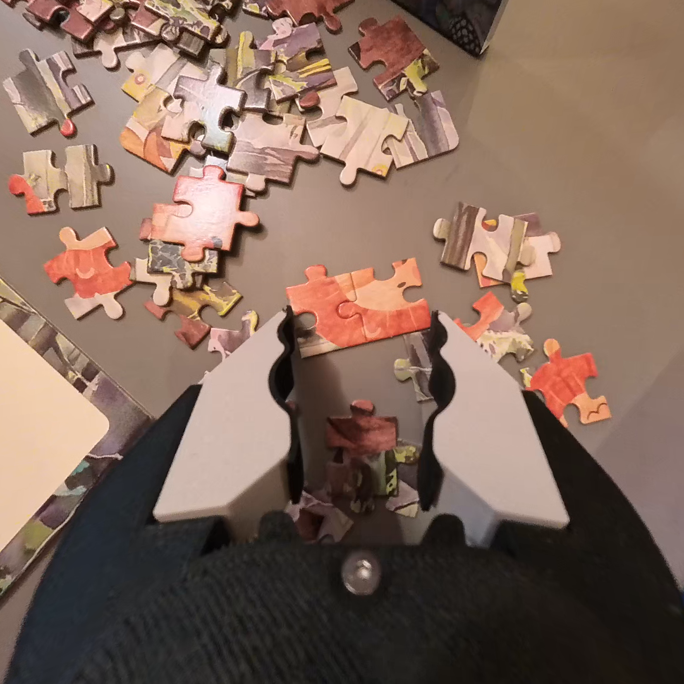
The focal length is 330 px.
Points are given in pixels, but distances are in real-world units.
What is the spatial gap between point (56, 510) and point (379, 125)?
0.229m

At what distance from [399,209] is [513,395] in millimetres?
109

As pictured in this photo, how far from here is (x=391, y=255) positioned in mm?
157

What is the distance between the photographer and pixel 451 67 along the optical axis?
0.535 ft

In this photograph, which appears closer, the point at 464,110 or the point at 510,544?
the point at 510,544

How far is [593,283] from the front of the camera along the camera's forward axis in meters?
0.149

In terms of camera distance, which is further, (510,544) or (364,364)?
(364,364)

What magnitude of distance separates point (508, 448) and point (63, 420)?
18.4 cm

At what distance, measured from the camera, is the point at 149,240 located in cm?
16.5

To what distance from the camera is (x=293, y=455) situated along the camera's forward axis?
2.85 inches

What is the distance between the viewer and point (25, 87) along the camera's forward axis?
174mm

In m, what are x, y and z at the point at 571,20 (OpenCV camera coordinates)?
(0.117, -0.163, 0.161)

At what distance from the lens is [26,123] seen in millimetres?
173

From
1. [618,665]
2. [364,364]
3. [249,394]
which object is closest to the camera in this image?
[618,665]

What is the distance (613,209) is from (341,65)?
0.151 m

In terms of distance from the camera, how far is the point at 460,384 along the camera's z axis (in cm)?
9.0

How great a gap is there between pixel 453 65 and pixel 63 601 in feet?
0.756

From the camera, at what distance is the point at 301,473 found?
7.8cm

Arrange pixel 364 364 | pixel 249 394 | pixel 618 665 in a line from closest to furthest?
pixel 618 665 → pixel 249 394 → pixel 364 364

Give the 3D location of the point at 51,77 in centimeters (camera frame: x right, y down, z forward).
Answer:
(-14.2, -13.0, 17.4)

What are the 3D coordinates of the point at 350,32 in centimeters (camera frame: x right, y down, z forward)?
(0.5, -15.6, 16.8)

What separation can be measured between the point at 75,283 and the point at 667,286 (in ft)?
0.908
